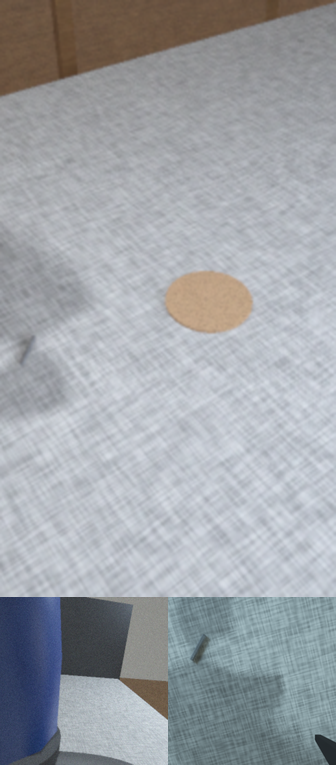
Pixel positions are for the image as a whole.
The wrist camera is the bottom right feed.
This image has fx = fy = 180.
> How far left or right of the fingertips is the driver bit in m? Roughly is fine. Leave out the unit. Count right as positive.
-0.06
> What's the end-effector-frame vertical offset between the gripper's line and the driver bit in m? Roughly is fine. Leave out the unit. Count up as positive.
+0.06
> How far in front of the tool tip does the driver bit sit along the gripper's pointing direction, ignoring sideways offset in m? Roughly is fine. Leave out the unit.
0.15
